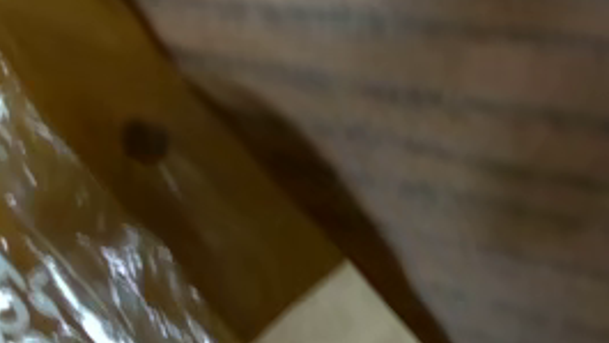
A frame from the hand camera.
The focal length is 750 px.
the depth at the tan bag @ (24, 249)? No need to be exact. The camera is 4in from the tan bag @ (24, 249).
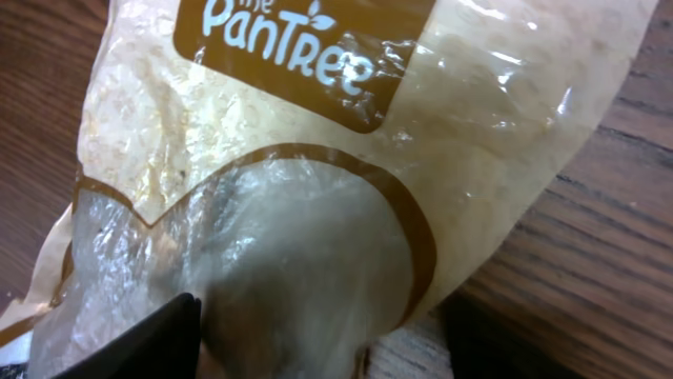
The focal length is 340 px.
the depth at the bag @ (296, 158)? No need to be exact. The camera is 4in from the bag @ (296, 158).
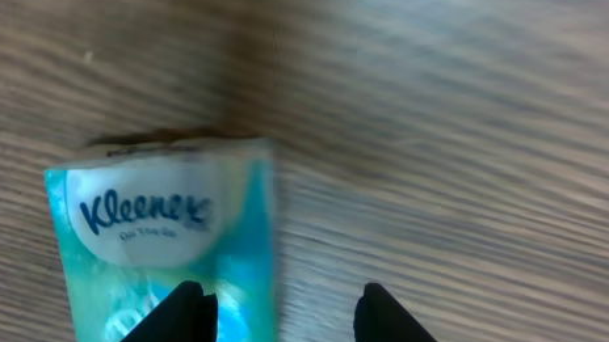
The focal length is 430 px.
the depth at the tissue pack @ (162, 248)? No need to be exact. The camera is 4in from the tissue pack @ (162, 248).
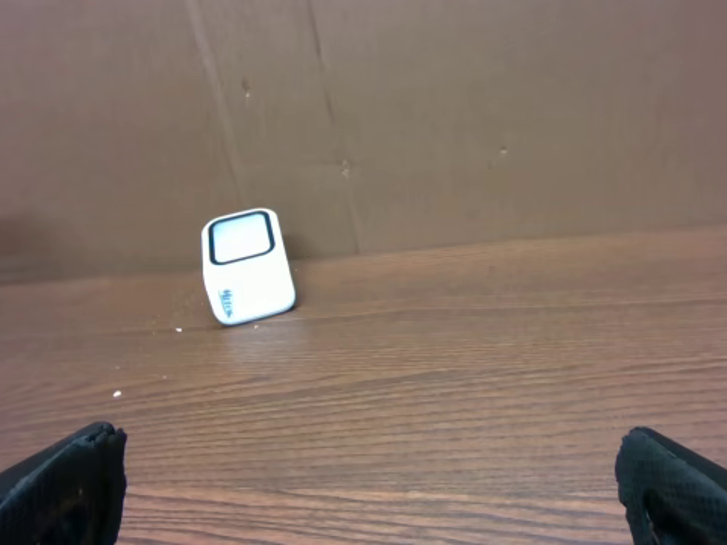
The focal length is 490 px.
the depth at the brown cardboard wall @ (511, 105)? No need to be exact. The camera is 21in from the brown cardboard wall @ (511, 105).
